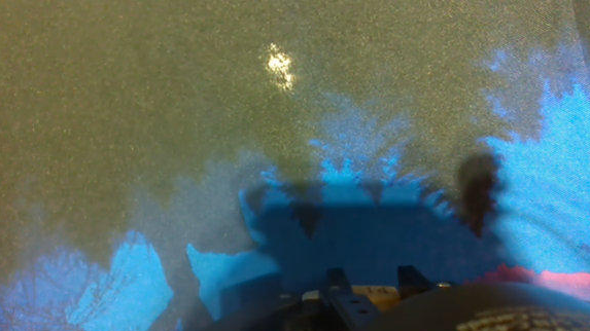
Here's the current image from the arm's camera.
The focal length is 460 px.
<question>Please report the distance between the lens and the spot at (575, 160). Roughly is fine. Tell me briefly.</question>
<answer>The spot at (575, 160) sits about 0.25 m away.</answer>
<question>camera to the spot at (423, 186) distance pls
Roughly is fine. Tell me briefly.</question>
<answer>0.25 m or so.</answer>
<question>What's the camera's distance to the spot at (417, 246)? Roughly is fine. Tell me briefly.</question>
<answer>About 0.25 m.</answer>
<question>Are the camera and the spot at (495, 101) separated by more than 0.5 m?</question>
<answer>no</answer>
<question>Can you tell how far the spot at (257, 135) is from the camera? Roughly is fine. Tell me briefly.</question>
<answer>0.24 m or so.</answer>
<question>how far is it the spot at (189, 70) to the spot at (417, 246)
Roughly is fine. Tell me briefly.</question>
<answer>About 0.15 m.</answer>
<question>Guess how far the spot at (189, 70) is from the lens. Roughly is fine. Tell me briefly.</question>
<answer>Around 0.24 m.</answer>
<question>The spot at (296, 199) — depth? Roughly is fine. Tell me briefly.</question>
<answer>Depth: 0.24 m.</answer>
